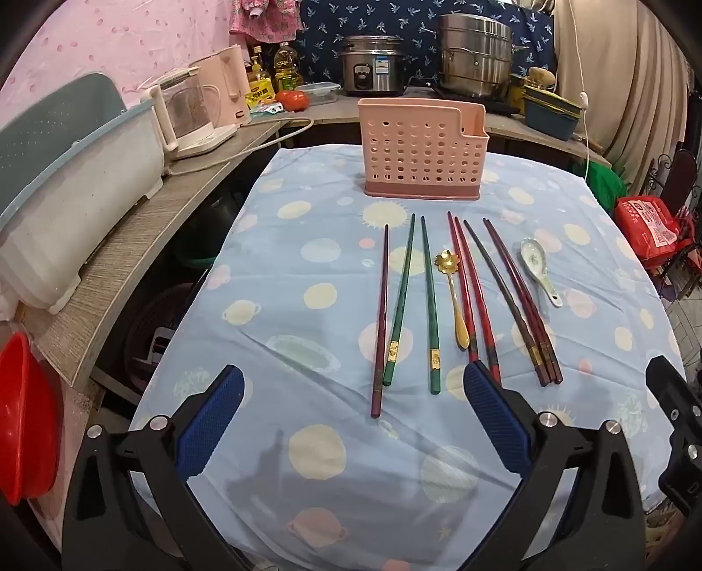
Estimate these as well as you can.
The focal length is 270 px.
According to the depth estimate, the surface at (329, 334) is 0.248 m from the camera.
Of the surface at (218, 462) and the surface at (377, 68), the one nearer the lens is the surface at (218, 462).
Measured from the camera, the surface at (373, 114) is 0.304 m away.
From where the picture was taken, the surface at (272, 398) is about 0.209 m away.
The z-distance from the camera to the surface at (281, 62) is 0.757 m.
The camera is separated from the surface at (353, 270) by 0.299 m.
